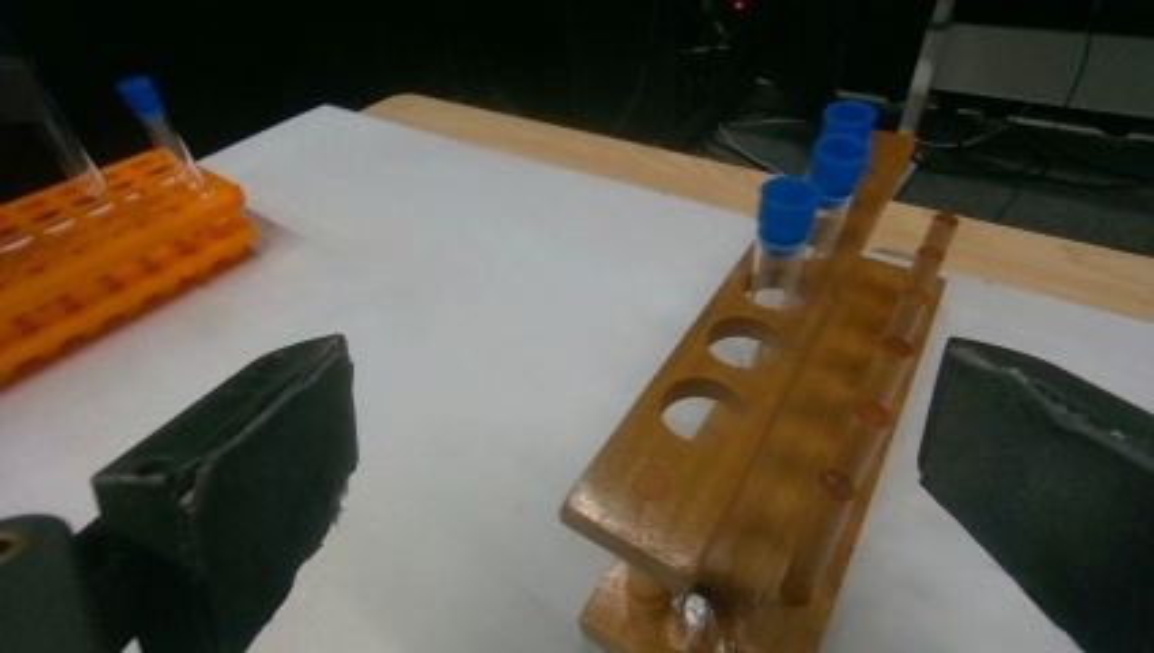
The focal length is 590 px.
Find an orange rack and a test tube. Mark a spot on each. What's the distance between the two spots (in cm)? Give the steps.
Orange rack: pixel (102, 254), depth ≈ 32.8 cm
Test tube: pixel (787, 208), depth ≈ 16.0 cm
Difference across the image ≈ 32.3 cm
Depth difference = 32.8 − 16.0 = 16.8 cm
Distance = √(difference across the image² + depth difference²) = √(32.3² + 16.8²) = 36.4 cm
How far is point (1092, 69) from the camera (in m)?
1.248
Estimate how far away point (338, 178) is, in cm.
47.9
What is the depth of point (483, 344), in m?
0.315
